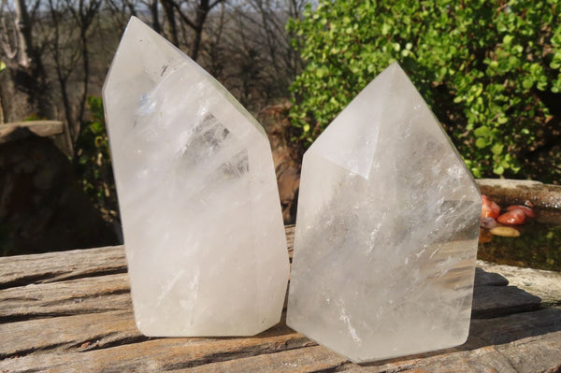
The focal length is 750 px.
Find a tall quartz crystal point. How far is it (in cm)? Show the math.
Location: (193, 197)
Edges: (139, 21), (232, 335)
Size in pixels = √((232 - 139)² + (335 - 21)²) = 327 px
Real size ≈ 16.5 cm
Depth = focal length · real size / size in pixels = 750 · 16.5 / 327 = 37.8 cm
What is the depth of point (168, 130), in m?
0.38
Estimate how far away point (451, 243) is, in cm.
36.9
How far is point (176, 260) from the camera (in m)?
0.39
